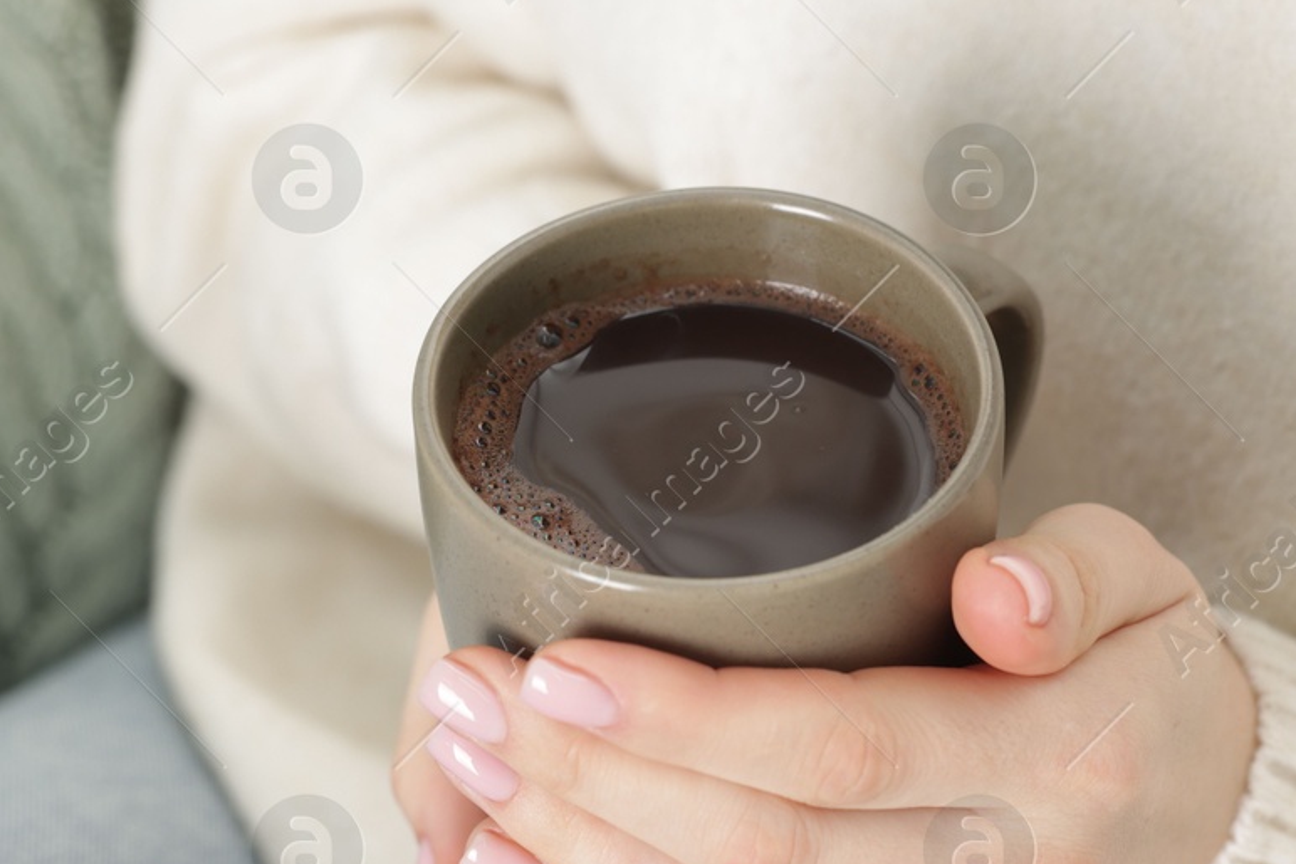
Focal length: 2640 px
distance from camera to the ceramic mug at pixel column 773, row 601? 37.8 cm.
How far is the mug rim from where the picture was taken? 41.7 cm.
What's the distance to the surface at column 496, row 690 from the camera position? 39.7 cm.
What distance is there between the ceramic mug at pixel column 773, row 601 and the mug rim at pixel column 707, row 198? 7.4 cm.
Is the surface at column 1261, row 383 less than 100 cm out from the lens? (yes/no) Yes.
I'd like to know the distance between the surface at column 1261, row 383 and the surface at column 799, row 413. 13.2 cm.
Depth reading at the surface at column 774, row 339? 42.3 cm.
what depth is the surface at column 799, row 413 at 41.5 cm.
